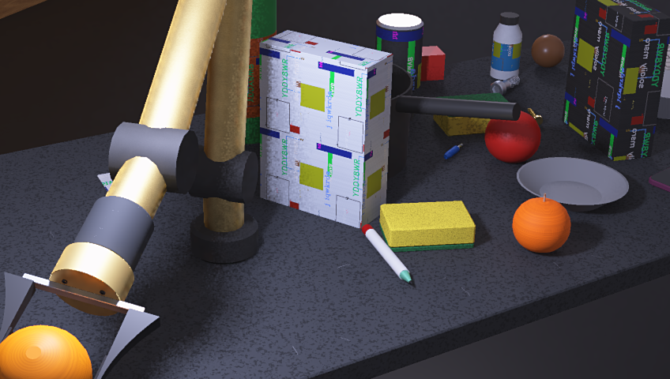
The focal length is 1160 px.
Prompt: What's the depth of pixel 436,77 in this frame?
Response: Approximately 1.88 metres

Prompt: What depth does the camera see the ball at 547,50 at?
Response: Approximately 1.91 metres

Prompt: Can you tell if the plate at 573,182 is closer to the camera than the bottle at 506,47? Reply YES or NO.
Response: YES

